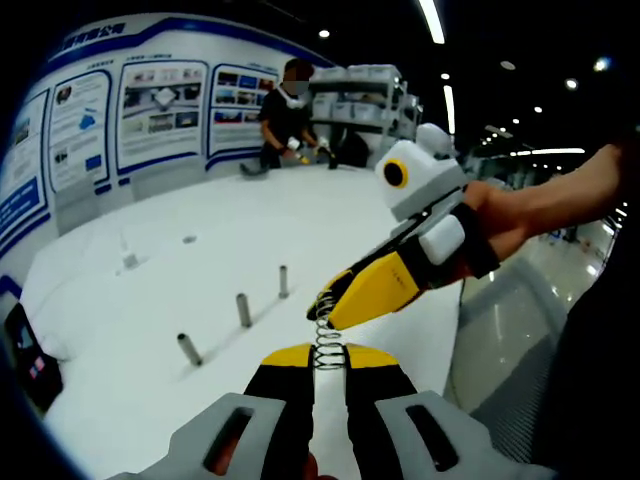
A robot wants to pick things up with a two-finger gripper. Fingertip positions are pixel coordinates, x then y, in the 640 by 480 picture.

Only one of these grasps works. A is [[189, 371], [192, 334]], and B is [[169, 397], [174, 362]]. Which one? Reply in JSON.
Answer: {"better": "A", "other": "misses"}

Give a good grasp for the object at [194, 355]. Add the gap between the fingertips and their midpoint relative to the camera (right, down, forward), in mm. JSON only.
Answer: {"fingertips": [[189, 368], [192, 336]], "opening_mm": 48, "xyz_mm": [-156, 126, 191]}

